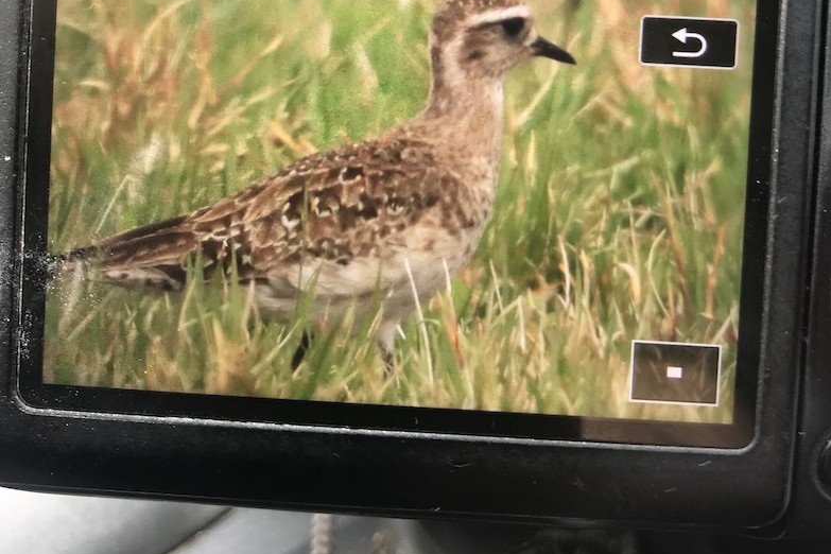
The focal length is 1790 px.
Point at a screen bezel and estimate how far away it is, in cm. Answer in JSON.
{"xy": [387, 413], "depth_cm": 16.6}
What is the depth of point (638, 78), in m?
0.163
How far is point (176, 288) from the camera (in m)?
0.166
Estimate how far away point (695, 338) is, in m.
0.165
